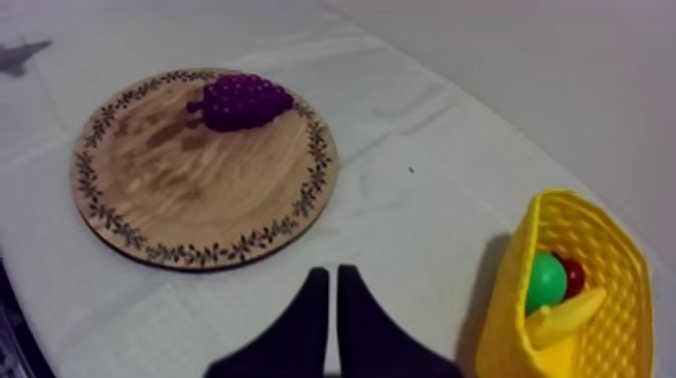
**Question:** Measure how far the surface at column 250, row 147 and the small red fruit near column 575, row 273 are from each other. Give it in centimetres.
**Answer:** 40.3 cm.

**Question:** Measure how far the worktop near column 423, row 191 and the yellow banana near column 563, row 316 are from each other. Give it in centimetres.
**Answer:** 22.2 cm.

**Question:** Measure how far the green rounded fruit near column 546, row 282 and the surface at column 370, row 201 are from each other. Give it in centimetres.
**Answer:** 21.0 cm.

